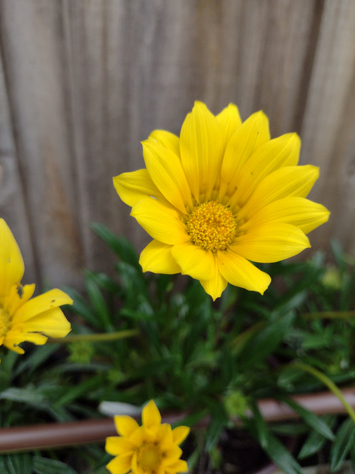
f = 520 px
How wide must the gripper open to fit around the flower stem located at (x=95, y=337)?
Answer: Something like 0.003 m.
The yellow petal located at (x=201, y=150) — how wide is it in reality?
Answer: Roughly 0.015 m.
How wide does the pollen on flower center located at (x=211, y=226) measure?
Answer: Around 0.020 m, I'd say.
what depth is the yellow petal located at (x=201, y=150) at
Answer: Roughly 0.196 m.
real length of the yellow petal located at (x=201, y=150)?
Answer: My estimate is 0.037 m.
